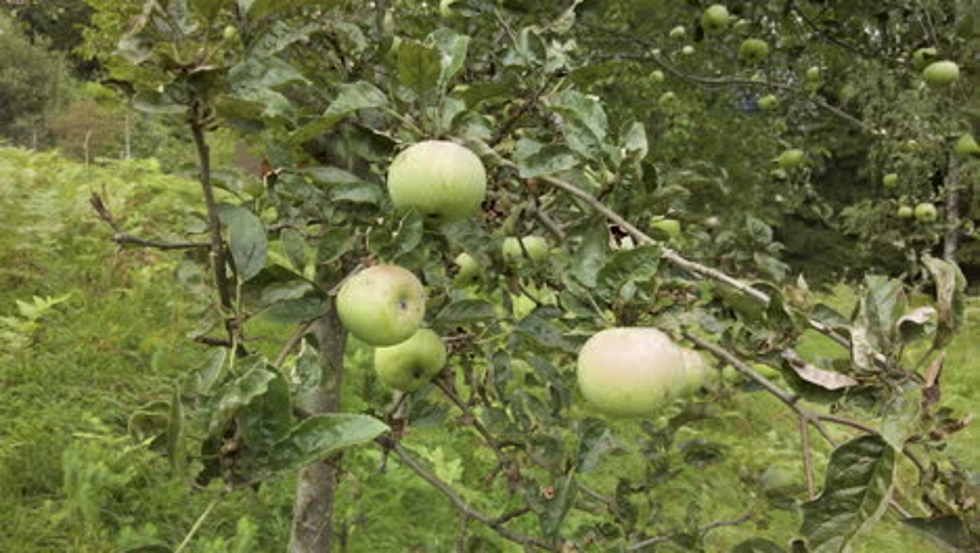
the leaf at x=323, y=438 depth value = 70.8cm
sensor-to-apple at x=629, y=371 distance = 79.3cm
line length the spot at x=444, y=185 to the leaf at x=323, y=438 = 21.0cm
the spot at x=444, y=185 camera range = 78.0cm
